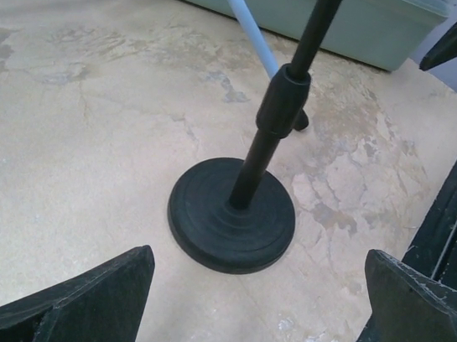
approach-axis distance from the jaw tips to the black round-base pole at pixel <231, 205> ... 111 mm
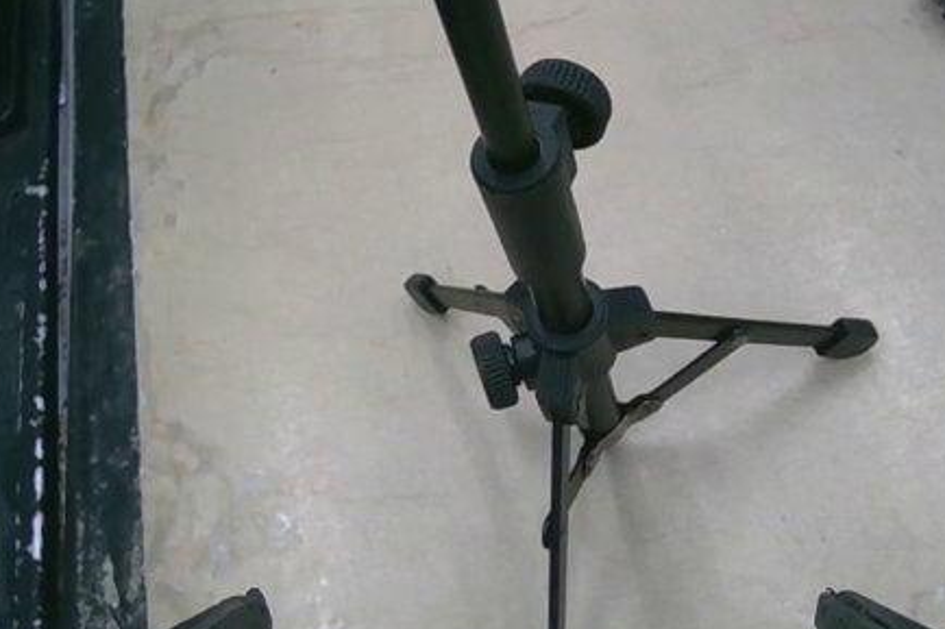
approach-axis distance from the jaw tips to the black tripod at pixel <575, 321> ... 106 mm
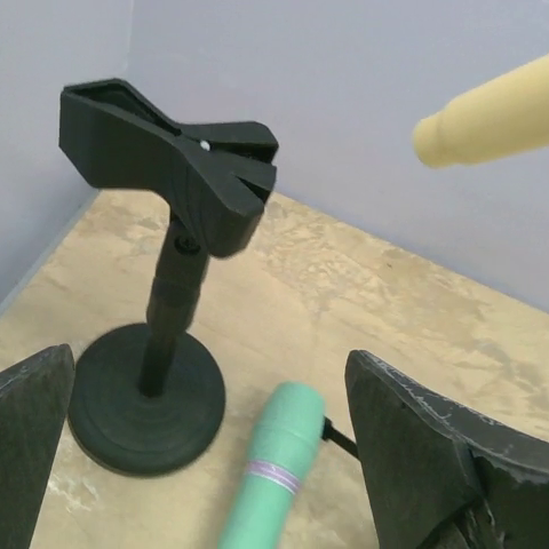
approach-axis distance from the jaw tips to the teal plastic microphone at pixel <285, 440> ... 50 mm
